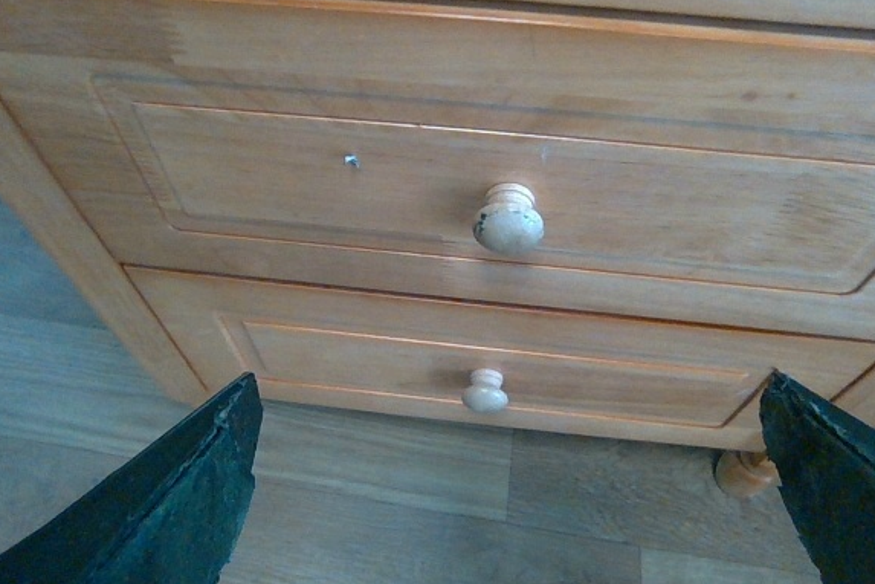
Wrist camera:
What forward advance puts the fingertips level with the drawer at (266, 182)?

13.8 cm

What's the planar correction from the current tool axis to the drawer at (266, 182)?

7.9 cm to the left; 2.4 cm down

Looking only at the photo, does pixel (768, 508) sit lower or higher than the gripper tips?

lower

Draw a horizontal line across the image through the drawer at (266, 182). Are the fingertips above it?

no

